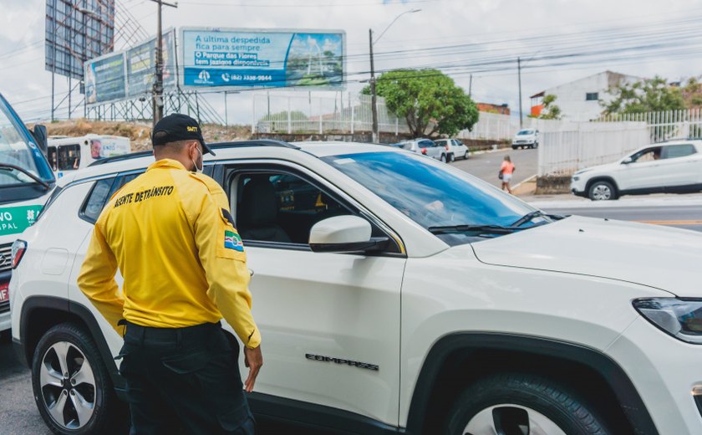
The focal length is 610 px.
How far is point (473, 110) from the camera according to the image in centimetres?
4109

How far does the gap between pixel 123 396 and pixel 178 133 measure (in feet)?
5.90

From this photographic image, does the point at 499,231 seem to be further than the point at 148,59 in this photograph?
No

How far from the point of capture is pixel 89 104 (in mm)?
46875

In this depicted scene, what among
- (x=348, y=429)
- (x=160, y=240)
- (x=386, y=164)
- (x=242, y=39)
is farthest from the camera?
(x=242, y=39)

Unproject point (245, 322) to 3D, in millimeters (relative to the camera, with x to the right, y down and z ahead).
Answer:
(-379, 376, 2199)

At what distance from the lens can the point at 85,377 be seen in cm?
362

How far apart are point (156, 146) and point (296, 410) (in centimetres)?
136

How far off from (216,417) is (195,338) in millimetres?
309

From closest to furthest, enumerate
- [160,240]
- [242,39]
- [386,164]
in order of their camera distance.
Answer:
[160,240], [386,164], [242,39]

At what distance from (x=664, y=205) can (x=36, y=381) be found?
15.6m

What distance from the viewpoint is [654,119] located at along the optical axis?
22.2 m

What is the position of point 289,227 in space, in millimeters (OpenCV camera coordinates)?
(-356, 56, 3557)

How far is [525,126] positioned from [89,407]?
59615 millimetres

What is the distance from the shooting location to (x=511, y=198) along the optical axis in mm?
3658

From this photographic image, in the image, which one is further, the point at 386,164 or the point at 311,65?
the point at 311,65

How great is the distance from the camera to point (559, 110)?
175ft

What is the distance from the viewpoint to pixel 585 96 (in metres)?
61.2

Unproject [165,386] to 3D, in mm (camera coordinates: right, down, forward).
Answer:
(-687, 625, 2277)

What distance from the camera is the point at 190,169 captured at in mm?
2465

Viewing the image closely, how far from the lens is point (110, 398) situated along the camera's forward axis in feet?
11.6

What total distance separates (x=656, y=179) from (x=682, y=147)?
1091 millimetres

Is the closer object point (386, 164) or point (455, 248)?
point (455, 248)
